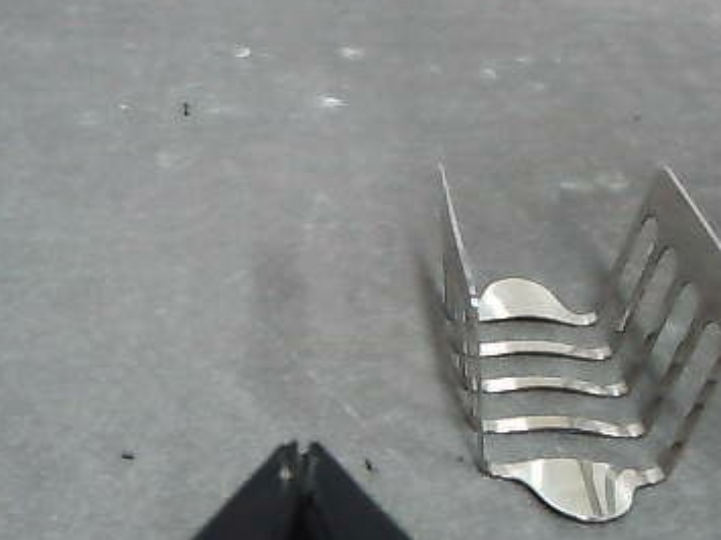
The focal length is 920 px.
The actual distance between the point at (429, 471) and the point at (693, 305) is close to 126 mm.
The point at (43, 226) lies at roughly 376 mm from the camera.
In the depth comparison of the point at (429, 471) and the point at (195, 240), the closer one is the point at (429, 471).
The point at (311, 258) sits 368 mm from the camera.
